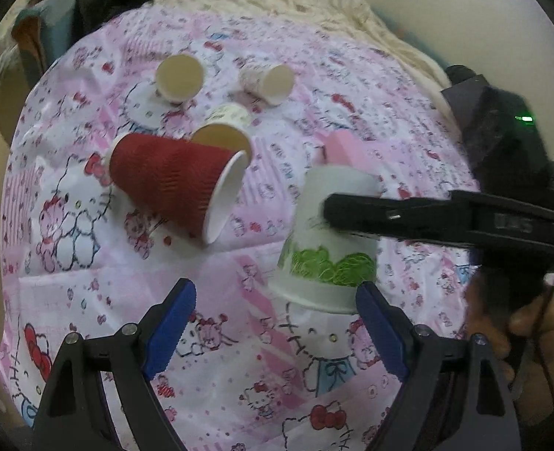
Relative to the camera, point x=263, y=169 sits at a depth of 28.1cm.
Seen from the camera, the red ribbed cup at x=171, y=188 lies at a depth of 16.1cm.
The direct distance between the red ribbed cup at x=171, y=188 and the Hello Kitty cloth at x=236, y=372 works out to 16.6cm.
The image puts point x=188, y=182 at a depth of 15.9cm.
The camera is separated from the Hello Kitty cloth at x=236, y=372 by 17.0cm.
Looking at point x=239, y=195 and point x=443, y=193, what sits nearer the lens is point x=239, y=195.
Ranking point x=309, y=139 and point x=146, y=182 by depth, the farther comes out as point x=309, y=139.
